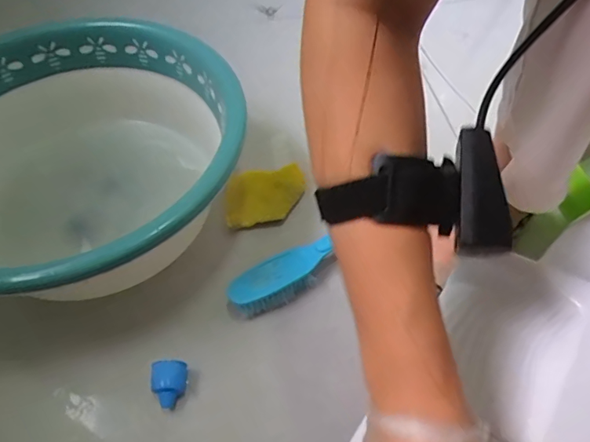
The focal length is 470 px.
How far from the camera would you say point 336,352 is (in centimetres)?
46.0

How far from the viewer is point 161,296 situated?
19.47 inches

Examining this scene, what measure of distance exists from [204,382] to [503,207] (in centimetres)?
32.8

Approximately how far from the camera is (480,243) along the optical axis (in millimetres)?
254

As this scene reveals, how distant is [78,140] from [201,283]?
289 mm

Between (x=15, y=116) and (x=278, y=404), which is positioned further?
(x=15, y=116)

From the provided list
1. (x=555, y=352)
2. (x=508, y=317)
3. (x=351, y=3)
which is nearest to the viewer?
(x=351, y=3)

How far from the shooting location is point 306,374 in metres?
0.455

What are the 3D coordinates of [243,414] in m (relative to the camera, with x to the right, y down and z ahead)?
(-0.048, 0.182, 0.438)

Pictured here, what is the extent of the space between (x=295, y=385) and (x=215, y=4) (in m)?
0.827

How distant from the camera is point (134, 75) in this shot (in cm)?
61.2

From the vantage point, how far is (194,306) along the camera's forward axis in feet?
1.613

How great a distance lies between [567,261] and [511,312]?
0.056 metres

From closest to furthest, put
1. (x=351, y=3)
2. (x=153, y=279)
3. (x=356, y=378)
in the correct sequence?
(x=351, y=3) < (x=356, y=378) < (x=153, y=279)

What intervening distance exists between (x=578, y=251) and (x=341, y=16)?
245mm

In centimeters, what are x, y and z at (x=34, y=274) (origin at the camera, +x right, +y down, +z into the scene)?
(-20.6, 4.2, 37.3)

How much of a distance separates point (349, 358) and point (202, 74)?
35.0 centimetres

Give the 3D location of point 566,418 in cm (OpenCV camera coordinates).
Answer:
(15.7, 11.5, 26.9)

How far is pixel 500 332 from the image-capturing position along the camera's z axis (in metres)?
0.330

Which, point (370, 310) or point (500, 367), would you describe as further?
point (500, 367)

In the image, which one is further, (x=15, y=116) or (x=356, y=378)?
(x=15, y=116)

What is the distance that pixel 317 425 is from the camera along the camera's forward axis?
1.386 feet

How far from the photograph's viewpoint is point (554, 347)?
0.995 ft
